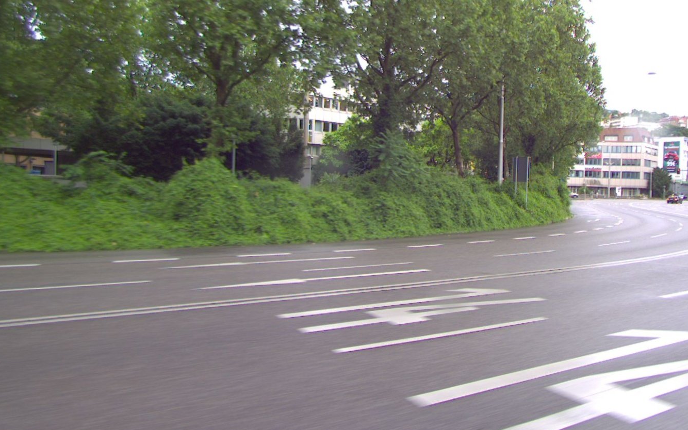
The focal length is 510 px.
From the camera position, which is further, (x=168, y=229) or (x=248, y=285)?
(x=168, y=229)

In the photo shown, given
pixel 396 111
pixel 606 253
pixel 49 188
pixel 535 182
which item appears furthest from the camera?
pixel 535 182

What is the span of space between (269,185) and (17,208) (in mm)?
8151

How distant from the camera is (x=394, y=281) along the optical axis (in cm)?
905

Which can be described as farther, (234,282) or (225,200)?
(225,200)

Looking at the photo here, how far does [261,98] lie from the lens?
58.7 meters

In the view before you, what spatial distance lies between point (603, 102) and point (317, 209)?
42271 millimetres

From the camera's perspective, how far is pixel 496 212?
28156 mm

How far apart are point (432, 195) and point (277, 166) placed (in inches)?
619

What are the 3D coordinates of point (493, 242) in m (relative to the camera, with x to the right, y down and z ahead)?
(5.19, 0.93, 17.19)

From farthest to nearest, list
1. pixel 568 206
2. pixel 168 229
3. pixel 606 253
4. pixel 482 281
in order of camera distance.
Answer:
pixel 568 206, pixel 168 229, pixel 606 253, pixel 482 281

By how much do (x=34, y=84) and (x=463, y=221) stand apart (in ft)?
62.5

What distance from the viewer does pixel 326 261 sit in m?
12.0

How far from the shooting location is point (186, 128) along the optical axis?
1257 inches

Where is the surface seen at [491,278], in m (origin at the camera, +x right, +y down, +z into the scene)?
(2.78, 1.15, 9.35)

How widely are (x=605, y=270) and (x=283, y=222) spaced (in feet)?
40.5

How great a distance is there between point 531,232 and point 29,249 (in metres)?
18.4

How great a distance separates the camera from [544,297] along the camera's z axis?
767 centimetres

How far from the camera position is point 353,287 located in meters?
8.62

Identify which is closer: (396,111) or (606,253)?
(606,253)

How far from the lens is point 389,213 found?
891 inches

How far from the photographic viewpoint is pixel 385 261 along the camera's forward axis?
474 inches

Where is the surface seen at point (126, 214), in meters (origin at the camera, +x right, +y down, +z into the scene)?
(-7.28, -0.03, 18.25)
